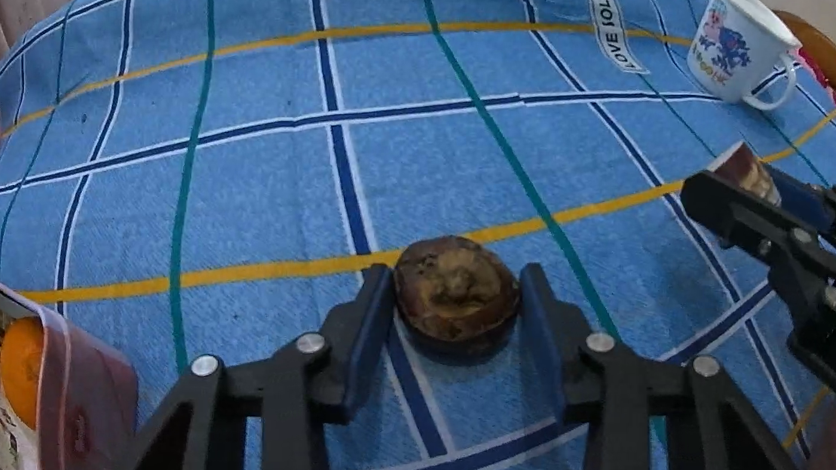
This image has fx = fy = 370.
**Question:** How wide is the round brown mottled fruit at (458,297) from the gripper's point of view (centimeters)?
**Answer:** 3.7 centimeters

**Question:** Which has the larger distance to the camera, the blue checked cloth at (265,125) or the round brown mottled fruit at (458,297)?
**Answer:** The blue checked cloth

